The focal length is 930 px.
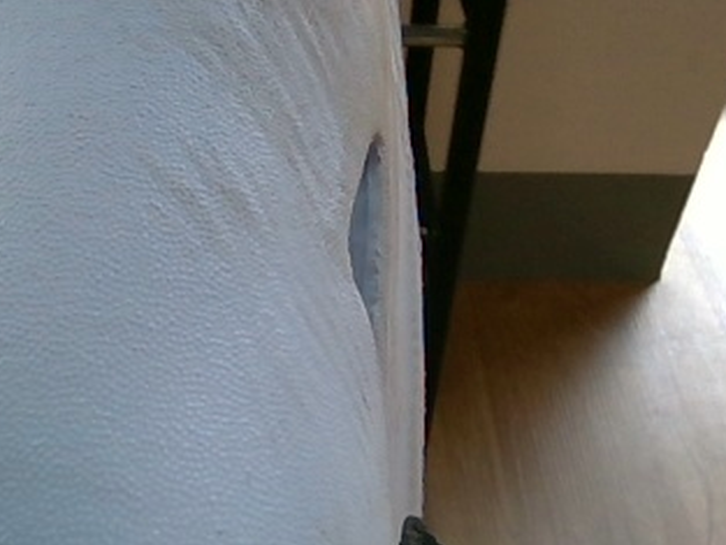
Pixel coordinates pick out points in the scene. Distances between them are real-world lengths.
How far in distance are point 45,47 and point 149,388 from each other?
0.03 metres

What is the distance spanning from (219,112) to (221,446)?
29mm

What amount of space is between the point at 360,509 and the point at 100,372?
2.5cm

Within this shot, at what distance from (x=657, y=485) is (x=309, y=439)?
2.129 ft

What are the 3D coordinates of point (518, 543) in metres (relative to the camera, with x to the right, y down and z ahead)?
(0.104, 0.183, 0.618)

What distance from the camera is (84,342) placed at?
0.216 ft

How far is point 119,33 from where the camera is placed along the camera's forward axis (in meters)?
0.08

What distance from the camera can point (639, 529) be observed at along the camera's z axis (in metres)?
0.64

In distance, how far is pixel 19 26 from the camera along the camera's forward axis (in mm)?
79

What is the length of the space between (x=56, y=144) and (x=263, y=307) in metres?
0.02

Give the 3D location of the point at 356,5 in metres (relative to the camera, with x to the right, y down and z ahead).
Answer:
(-0.001, -0.028, 0.099)

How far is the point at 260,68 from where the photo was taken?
0.09 metres

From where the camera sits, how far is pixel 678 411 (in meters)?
0.73

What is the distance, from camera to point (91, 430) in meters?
0.06

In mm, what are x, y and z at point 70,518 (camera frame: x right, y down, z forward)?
(-20, 17, 60)

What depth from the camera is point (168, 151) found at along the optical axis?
0.247 feet

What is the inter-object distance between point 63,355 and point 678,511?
657mm

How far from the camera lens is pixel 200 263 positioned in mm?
73
